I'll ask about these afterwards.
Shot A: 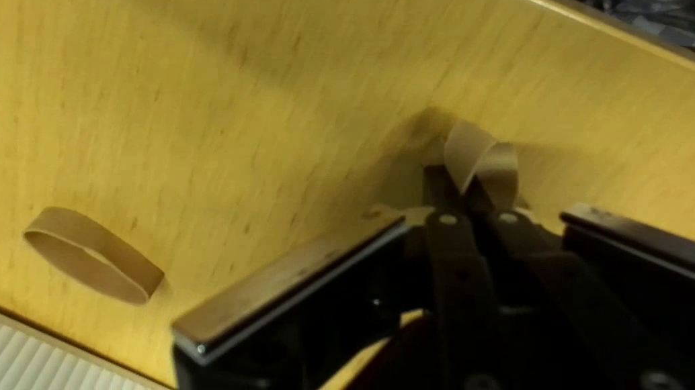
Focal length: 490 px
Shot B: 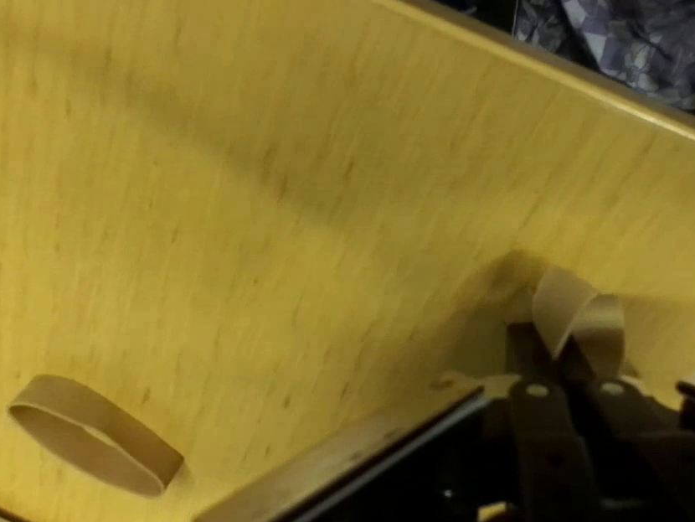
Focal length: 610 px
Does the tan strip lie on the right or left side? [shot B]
Left.
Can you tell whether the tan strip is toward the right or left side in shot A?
Left.
